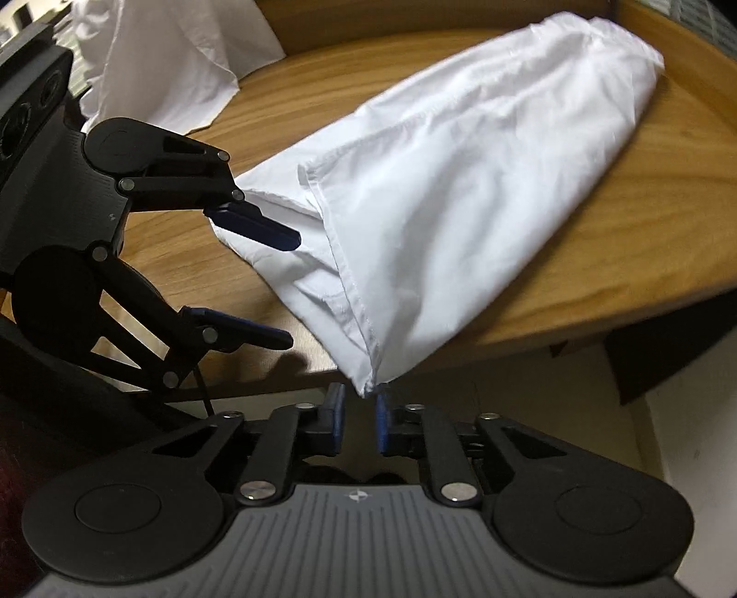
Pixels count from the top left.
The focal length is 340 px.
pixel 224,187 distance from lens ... 180 millimeters
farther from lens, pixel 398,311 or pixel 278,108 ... pixel 278,108
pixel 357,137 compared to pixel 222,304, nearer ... pixel 222,304
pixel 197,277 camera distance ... 239 millimeters
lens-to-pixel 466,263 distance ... 190 millimeters
